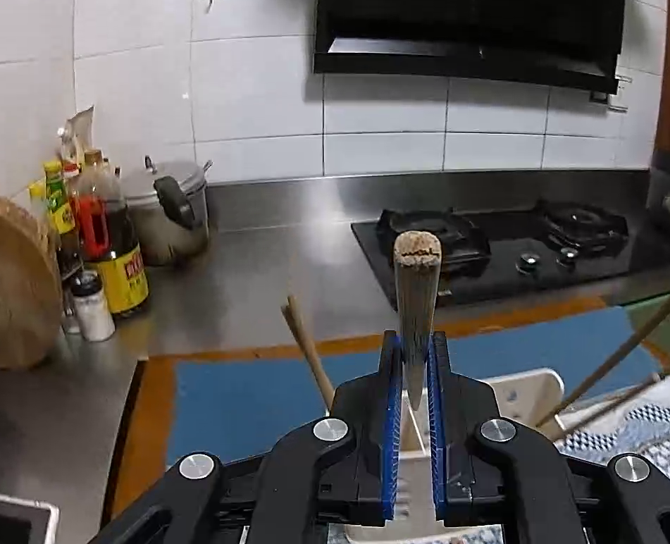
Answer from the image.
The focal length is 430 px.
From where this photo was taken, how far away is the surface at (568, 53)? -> That's 97.2 centimetres.
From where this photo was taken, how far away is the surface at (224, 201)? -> That's 107.1 centimetres.
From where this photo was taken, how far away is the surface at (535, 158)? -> That's 116.3 centimetres.
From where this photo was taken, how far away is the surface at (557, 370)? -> That's 52.6 centimetres.
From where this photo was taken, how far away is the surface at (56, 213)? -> That's 70.2 centimetres.
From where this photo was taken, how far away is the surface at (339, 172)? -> That's 110.5 centimetres.
